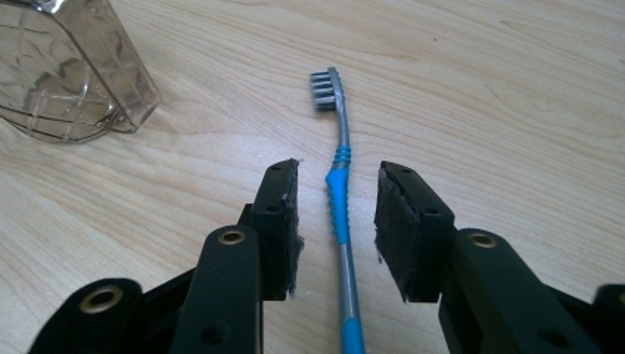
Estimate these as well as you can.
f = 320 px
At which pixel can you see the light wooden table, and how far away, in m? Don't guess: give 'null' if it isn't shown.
516,95, 0.19 m
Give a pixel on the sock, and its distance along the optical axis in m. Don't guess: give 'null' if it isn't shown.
null
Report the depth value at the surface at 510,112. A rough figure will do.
Maybe 0.19 m.
